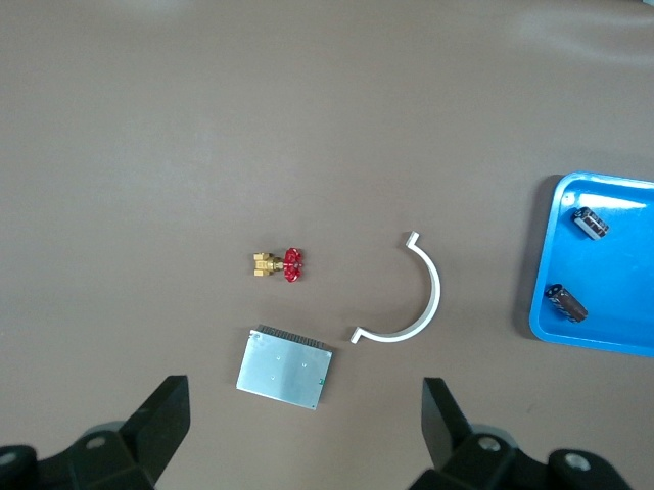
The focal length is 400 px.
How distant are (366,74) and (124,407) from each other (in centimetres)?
67.3

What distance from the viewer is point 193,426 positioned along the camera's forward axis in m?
0.663

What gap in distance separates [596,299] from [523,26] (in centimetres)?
44.0

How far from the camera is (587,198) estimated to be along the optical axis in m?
0.613

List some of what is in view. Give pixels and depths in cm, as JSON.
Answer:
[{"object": "tray", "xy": [613, 277], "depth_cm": 62.5}, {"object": "capacitors", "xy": [590, 221], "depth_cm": 58.5}]

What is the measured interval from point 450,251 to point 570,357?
10.53 inches

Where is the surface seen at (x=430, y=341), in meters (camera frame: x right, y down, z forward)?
(0.163, 0.150, 0.642)

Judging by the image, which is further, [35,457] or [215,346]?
[215,346]

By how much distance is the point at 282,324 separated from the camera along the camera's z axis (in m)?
0.643

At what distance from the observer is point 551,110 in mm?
604

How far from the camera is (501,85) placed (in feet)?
1.973

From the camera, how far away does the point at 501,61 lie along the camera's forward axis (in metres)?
0.598

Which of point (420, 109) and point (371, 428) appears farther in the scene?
point (371, 428)

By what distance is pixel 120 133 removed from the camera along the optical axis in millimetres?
618

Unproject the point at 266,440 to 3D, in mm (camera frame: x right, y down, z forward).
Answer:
(-108, 322, 663)

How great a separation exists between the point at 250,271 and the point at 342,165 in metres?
0.222

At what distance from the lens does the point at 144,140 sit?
619 millimetres

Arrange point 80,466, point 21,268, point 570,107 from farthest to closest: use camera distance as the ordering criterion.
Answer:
point 21,268, point 570,107, point 80,466
